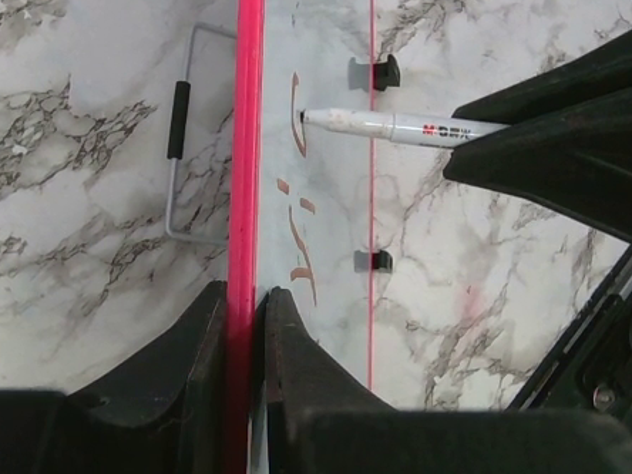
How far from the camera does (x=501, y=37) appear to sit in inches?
21.44

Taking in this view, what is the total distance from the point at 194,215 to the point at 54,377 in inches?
5.32

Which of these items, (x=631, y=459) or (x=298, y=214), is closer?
(x=631, y=459)

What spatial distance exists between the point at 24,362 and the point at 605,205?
307 millimetres

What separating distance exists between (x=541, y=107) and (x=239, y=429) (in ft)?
0.433

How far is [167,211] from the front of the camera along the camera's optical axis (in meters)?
0.365

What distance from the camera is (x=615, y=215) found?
0.187 meters

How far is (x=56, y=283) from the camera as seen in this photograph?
32.8 centimetres

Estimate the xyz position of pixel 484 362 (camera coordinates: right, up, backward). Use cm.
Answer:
(14.5, -10.9, -49.8)

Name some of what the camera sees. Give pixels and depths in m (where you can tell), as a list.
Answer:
- lettering (299, 241): 0.182 m
- marker (406, 127): 0.181 m
- thin wire stand (180, 120)
- whiteboard (320, 211): 0.222 m

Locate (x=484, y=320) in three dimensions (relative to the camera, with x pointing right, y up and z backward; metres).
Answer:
(0.147, -0.073, -0.502)

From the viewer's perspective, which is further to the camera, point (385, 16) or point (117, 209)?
point (385, 16)

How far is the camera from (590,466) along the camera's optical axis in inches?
1.34

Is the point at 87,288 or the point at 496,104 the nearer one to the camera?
the point at 496,104

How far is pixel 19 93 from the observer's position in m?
0.325

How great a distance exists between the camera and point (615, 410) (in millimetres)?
566

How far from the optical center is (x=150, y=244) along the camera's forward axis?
0.359 metres

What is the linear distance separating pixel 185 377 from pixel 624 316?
1.978 feet
